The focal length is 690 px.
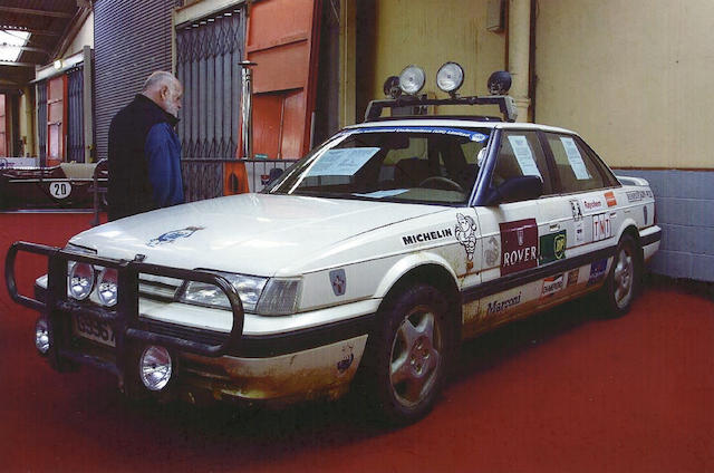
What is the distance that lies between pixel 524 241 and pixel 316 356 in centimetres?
157

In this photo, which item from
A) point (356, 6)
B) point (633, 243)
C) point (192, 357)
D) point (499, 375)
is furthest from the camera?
point (356, 6)

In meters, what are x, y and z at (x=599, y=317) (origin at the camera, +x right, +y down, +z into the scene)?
(1.70, 0.57, 4.84)

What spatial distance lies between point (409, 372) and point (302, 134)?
23.1ft

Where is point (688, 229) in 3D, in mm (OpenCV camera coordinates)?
(2798, -61, 5824)

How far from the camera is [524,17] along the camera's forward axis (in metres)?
6.58

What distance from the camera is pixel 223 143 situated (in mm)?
12148

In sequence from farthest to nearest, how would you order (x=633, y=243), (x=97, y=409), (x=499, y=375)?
(x=633, y=243), (x=499, y=375), (x=97, y=409)

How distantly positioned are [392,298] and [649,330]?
2.58 meters

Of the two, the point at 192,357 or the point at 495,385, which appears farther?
the point at 495,385

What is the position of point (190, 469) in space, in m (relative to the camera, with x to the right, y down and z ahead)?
(-0.59, 0.83, 2.46)

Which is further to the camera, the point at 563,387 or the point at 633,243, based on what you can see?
the point at 633,243

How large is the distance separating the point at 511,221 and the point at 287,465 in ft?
5.42

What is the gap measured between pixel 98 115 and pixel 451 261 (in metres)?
16.9

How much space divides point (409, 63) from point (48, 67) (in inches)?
679

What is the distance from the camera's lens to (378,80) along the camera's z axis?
8.86 meters

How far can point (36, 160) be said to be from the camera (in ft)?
58.9

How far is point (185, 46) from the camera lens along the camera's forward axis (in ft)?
43.5

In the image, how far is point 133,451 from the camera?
103 inches

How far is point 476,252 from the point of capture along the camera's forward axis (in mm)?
3195

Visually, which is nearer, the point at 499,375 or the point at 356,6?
the point at 499,375

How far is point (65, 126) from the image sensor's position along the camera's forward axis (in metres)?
20.4

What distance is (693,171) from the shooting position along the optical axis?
18.8ft
